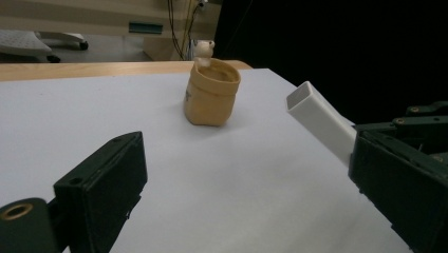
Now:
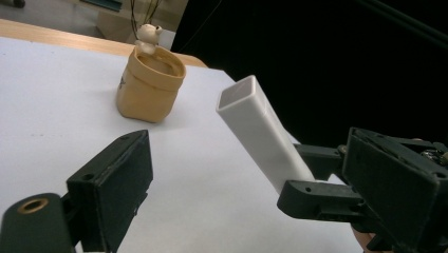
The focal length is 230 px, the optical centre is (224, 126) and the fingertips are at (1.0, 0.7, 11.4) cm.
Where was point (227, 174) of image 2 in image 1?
[292, 162]
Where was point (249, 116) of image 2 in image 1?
[312, 111]
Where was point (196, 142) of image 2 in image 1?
[257, 138]
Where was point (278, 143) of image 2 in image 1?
[340, 128]
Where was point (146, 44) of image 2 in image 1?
[203, 59]
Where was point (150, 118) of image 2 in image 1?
[215, 122]
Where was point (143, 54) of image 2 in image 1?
[201, 68]
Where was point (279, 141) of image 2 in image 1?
[340, 126]
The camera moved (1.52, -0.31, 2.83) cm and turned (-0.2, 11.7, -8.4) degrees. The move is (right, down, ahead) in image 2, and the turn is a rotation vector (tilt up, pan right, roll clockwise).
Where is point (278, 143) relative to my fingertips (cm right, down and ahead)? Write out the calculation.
In image 1: (340, 128)
Lens distortion: too large to triangulate
Depth ≈ 11.2 cm
Right of the camera = (x - centre x) · depth / focal length = (278 - 224) · 11.2 / 230 = 2.6 cm
Down from the camera = (y - centre y) · depth / focal length = (143 - 126) · 11.2 / 230 = 0.8 cm
Offset = (right, down, depth) - fingertips = (2.6, 0.8, 11.2) - (1.0, 0.7, 11.4) = (1.6, 0.1, -0.2) cm
Between the fingers? yes
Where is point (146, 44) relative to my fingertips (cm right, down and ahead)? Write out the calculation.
In image 1: (203, 59)
Lens distortion: small
With the camera's turn undone = (203, 59) rotated by (0.2, -11.7, 8.4) degrees = (165, 50)
Disparity in x = 165 - 146 = 19 px
Pixels from centre = 165 - 224 = -59 px
Depth = (focal length · move right - pixels from centre · move ahead) / disparity = (230 · 1.52 - (-59) · 2.83) / 19 = (349.6 - (-166.97)) / 19 = 516.57 / 19 = 27.2 cm
Right of the camera = (x - centre x) · depth / focal length = (146 - 224) · 27.2 / 230 = -9.2 cm
Down from the camera = (y - centre y) · depth / focal length = (44 - 126) · 27.2 / 230 = -9.7 cm
Offset = (right, down, depth) - fingertips = (-9.2, -9.7, 27.2) - (1.0, 0.7, 11.4) = (-10.2, -10.4, 15.8) cm
Between the fingers? no
